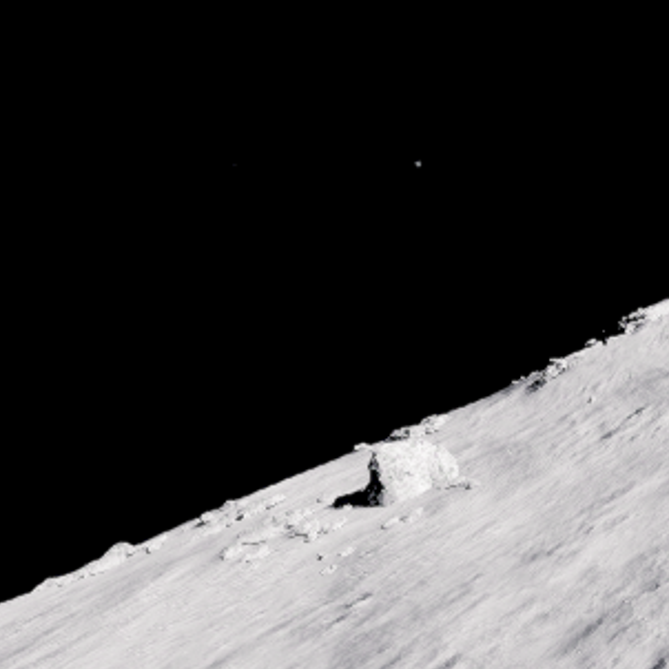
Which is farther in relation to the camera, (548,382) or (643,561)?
(548,382)

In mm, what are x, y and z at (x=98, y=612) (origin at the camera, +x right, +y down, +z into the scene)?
(-8838, 10610, 27101)

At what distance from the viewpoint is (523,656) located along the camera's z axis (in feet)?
36.1

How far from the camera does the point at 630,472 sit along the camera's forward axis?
696 inches

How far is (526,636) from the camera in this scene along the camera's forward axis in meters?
11.7

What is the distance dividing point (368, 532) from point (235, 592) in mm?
4653

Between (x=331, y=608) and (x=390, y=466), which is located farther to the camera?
(x=390, y=466)

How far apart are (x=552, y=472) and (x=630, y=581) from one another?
32.1ft

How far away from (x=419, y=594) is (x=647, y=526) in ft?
17.8

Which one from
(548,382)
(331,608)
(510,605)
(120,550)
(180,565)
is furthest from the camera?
(548,382)

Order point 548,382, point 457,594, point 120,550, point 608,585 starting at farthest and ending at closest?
point 548,382 > point 120,550 > point 457,594 > point 608,585

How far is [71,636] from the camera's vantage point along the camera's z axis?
992 inches

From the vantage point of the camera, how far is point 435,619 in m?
14.4

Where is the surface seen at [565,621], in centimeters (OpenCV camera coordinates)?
(385, 478, 1149)

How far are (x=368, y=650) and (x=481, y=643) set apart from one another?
3.11 meters

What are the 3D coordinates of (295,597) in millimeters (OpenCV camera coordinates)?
(-1043, 7503, 20036)

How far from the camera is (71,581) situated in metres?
33.4

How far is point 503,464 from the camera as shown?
82.8 feet

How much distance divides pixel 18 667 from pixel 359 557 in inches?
495

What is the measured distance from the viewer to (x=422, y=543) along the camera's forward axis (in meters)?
20.0

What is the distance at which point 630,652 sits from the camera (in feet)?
31.0

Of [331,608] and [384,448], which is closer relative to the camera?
[331,608]

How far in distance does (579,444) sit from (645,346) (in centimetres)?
1333
